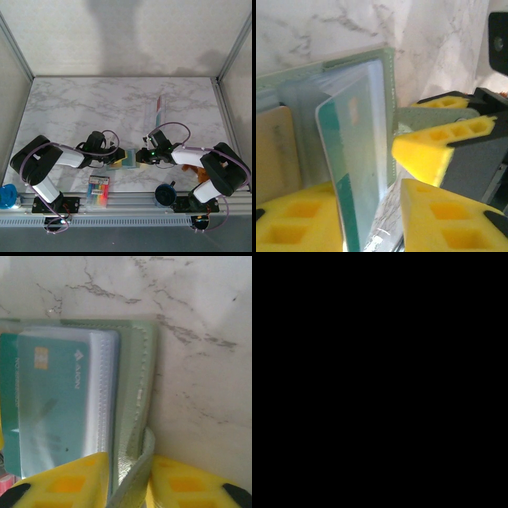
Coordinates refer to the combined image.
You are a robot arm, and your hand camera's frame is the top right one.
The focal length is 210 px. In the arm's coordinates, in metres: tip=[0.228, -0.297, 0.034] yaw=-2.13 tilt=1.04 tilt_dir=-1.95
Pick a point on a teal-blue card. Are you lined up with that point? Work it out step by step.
Teal-blue card: pixel (357, 158)
Spot straight below the gripper: (359, 183)
Offset right in the picture ≈ 0.003 m
Offset up in the picture ≈ 0.010 m
Picture right, in the arm's axes = (cos(yaw), sin(yaw)) = (cos(-2.13), sin(-2.13)) = (-0.531, -0.848)
Picture up, in the arm's axes = (-sin(yaw), cos(yaw)) = (0.848, -0.531)
Move = offset right × picture right + offset up × picture up = 0.003 × (-0.531, -0.848) + 0.010 × (0.848, -0.531) = (0.007, -0.008) m
New position = tip + move = (0.228, -0.297) + (0.007, -0.008) = (0.235, -0.305) m
Length of the move = √(0.007² + (-0.008)²) = 0.011 m
Lined up (within 0.02 m)? 0.011 < 0.02, so yes
